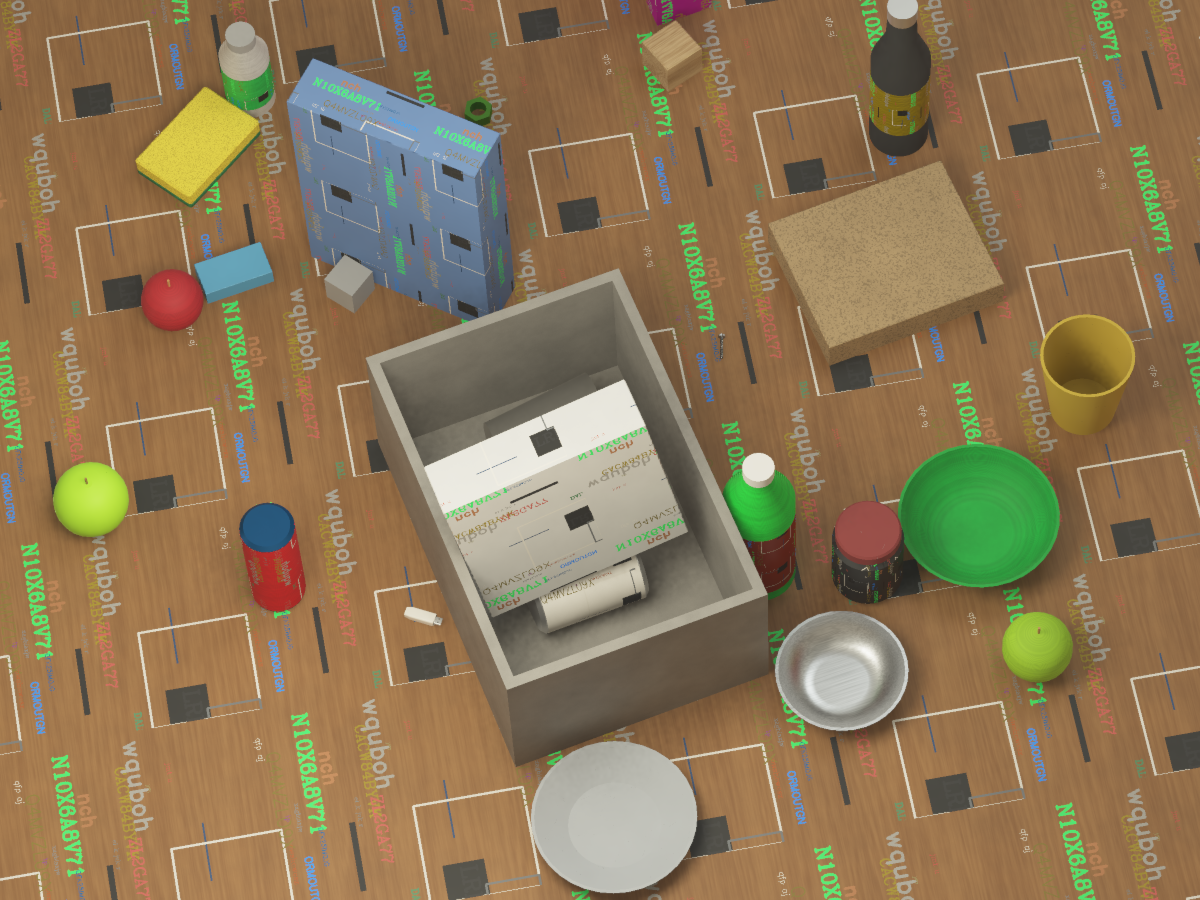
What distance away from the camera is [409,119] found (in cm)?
494.3

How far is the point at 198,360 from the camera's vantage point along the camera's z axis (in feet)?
16.940

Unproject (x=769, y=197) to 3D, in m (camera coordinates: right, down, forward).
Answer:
(0.171, -0.254, 5.231)

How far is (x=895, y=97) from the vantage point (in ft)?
16.900

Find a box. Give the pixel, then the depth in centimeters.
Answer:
(885, 262), 514.8 centimeters

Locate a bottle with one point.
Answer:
(765, 520)

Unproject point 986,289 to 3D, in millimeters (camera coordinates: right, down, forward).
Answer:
(382, -159, 5130)

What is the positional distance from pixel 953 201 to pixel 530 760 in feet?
2.383

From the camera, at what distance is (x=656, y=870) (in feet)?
15.966

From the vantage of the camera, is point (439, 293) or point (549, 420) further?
point (439, 293)

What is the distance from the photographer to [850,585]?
497.9 cm

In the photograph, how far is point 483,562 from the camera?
15.960ft

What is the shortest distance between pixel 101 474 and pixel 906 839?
0.857m

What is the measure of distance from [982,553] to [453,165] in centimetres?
63.9

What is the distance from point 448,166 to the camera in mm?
4917

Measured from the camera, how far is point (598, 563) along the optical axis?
4.926 m

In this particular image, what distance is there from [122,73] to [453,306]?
453 mm
